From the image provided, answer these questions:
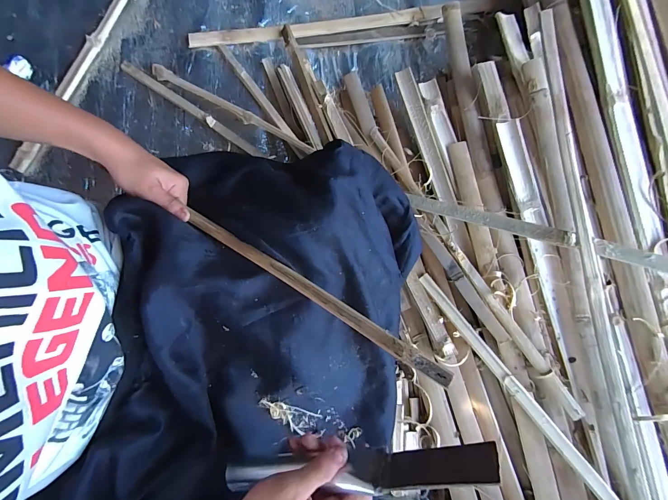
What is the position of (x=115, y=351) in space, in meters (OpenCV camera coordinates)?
(-0.211, 0.098, 0.320)

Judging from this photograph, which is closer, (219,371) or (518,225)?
(219,371)

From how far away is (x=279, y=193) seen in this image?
406 millimetres

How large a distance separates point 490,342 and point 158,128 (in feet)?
2.27

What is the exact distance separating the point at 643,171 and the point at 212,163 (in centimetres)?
60.7

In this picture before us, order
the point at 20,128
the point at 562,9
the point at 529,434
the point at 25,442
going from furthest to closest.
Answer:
1. the point at 562,9
2. the point at 529,434
3. the point at 20,128
4. the point at 25,442

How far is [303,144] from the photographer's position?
0.57 m

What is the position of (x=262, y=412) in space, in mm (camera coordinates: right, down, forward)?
(-89, 203, 413)

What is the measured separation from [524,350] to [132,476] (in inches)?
19.07

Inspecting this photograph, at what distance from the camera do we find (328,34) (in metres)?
0.69

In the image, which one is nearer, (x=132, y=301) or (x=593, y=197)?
(x=132, y=301)

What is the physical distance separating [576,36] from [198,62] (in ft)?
2.22

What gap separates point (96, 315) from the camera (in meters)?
0.31

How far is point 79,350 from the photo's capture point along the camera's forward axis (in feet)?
1.00

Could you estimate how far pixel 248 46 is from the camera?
0.67m

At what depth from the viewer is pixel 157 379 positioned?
381mm

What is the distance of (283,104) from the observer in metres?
0.65

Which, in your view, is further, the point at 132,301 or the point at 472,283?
the point at 472,283

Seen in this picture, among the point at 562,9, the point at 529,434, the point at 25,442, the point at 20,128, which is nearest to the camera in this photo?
the point at 25,442

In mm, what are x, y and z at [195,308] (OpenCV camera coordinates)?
(-153, 65, 368)

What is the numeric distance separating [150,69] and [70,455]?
65.5cm

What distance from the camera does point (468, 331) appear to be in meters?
0.48
